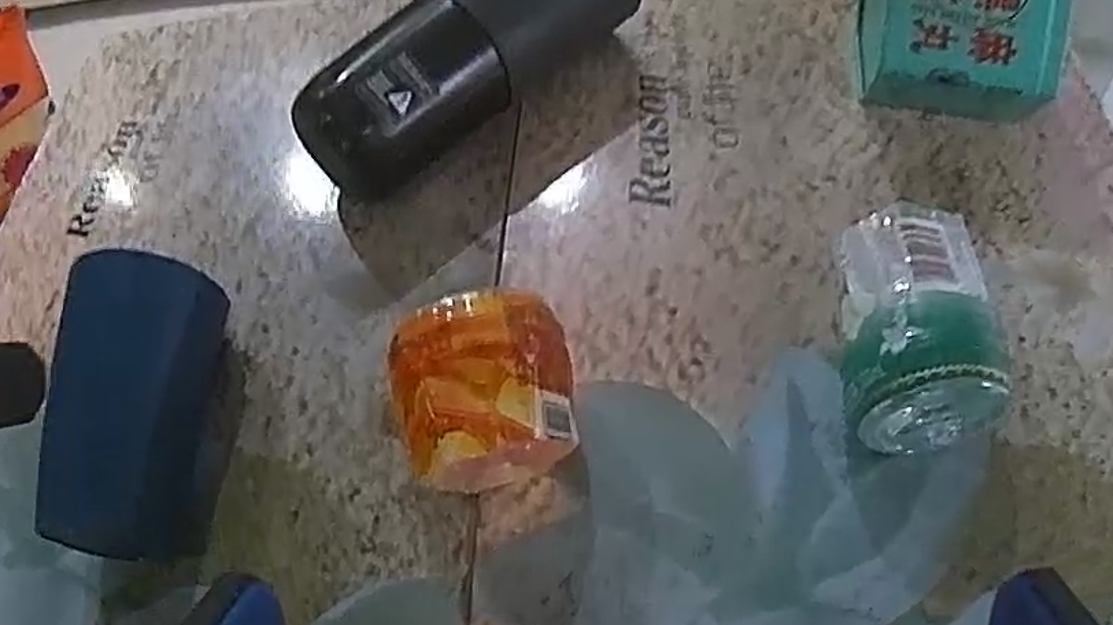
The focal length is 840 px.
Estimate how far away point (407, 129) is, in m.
0.347
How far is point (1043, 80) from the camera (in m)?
0.348
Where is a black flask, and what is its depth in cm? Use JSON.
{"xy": [477, 40], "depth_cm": 35.6}
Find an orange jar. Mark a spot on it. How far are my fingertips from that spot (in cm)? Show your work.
Where the fingertips would meet: at (649, 566), depth ≈ 12.9 cm
Orange jar: at (477, 361), depth ≈ 27.3 cm
Ahead = object depth - fingertip depth = 27.3 - 12.9 = 14.4 cm
Right of the fingertips ≈ -5.5 cm
Down from the fingertips ≈ -2.8 cm
Distance = sqrt(ahead^2 + right^2 + down^2) = sqrt(14.4^2 + (-5.5)^2 + (-2.8)^2) = 15.7 cm
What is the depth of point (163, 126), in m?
0.426
